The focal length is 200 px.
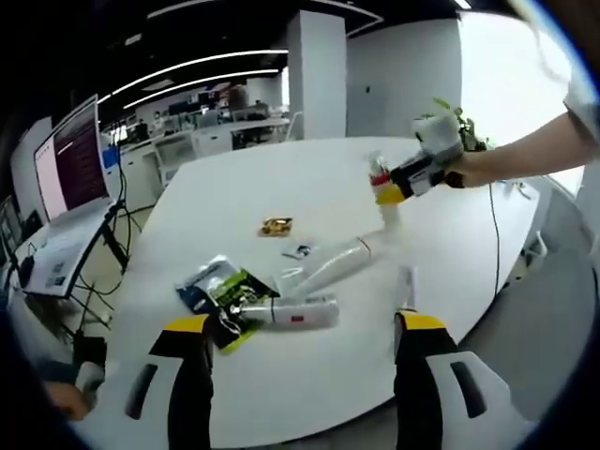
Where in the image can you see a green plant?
(468, 131)

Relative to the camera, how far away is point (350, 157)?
0.834m

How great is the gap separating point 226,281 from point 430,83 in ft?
9.979

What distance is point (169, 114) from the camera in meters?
3.556

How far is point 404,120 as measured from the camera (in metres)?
2.404

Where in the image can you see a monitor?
(73,150)

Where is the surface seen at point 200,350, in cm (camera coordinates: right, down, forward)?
(-4.5, 5.4, 6.5)

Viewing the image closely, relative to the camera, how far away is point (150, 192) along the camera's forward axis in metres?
1.929

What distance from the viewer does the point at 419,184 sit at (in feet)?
0.922

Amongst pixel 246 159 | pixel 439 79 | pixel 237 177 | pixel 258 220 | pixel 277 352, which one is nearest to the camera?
pixel 277 352

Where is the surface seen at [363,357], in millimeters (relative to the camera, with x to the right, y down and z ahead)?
(71, 160, 194)

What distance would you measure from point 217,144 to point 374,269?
2.295 m

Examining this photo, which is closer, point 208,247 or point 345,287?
point 345,287

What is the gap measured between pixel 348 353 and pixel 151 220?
1.961 ft

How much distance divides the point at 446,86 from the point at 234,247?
114.07 inches

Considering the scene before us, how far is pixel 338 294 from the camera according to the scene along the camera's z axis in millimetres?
276

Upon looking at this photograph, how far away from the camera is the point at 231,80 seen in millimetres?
3890

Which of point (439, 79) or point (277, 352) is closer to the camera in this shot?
point (277, 352)

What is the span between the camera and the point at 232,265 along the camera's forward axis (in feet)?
1.078
